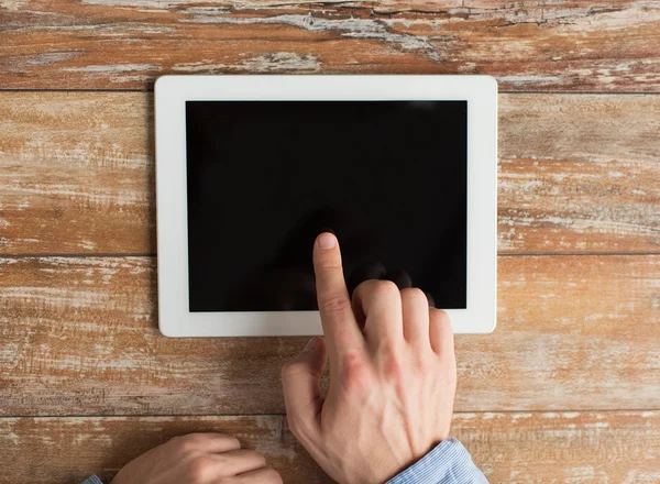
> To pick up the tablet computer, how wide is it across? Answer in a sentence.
Measured across, the tablet computer comes to 18.0 cm.
